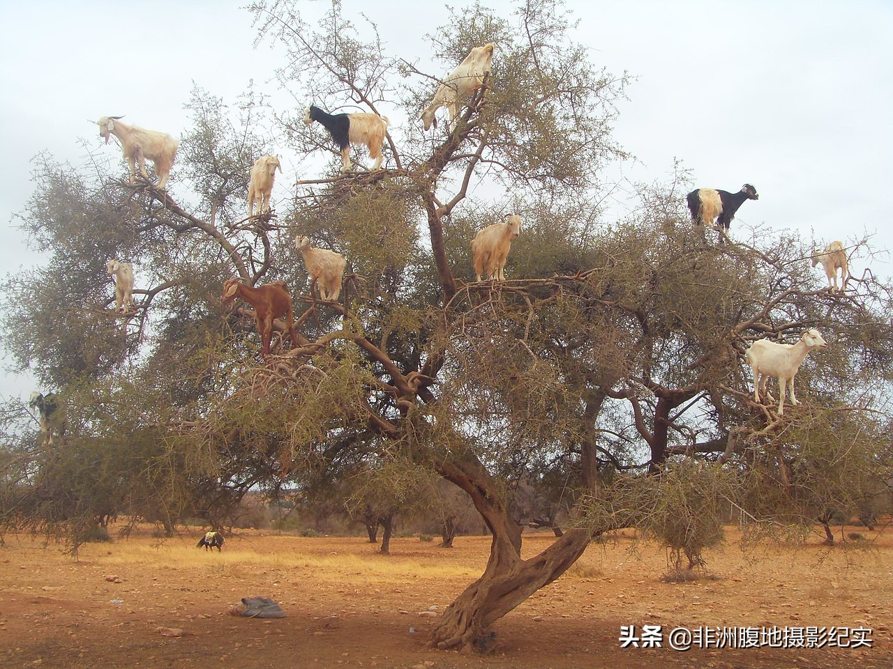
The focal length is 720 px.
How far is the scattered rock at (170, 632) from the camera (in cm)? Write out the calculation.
Edge pixels: (154, 630), (183, 634)
Real size ≈ 38.7 cm
Size in the image = √((183 − 154)² + (634 − 630)²) = 29 px
Depth = focal length × real size ÷ size in the image = 720 × 38.7 ÷ 29 = 960.8 cm
